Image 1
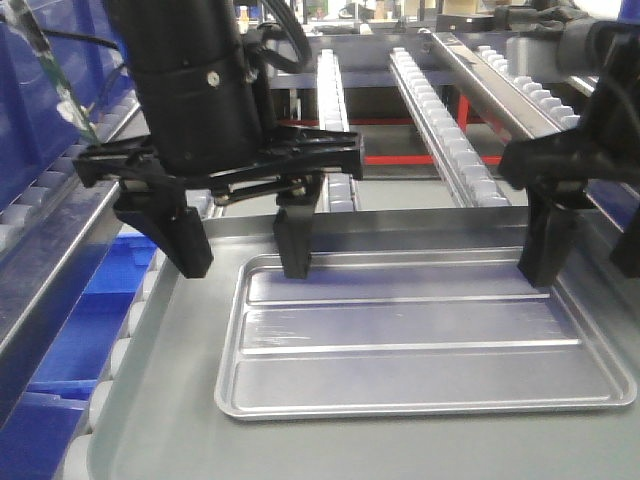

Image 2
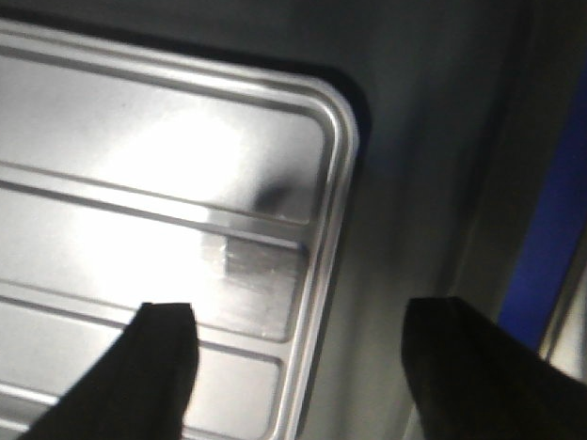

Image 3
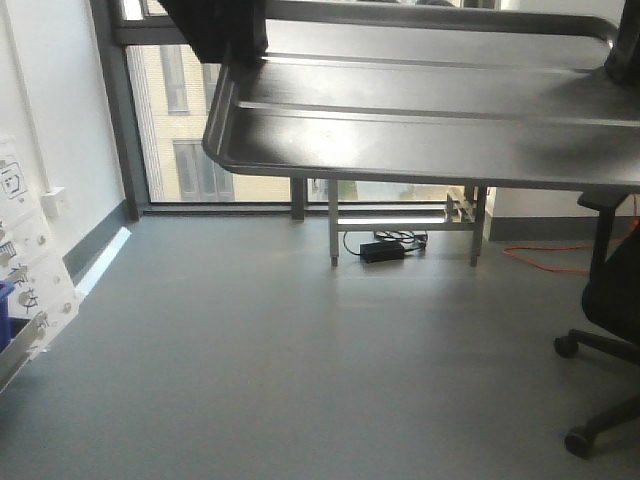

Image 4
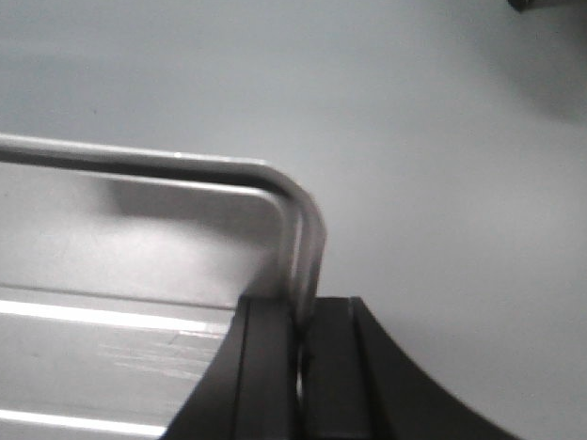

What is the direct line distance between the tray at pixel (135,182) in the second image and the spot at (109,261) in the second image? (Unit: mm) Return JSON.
{"answer_mm": 32}
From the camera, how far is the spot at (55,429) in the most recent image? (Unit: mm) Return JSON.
{"answer_mm": 170}
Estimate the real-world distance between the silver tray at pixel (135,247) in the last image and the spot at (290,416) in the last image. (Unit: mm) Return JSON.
{"answer_mm": 65}
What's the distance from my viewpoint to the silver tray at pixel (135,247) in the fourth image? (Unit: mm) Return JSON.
{"answer_mm": 121}
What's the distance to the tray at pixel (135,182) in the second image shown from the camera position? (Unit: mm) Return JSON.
{"answer_mm": 160}
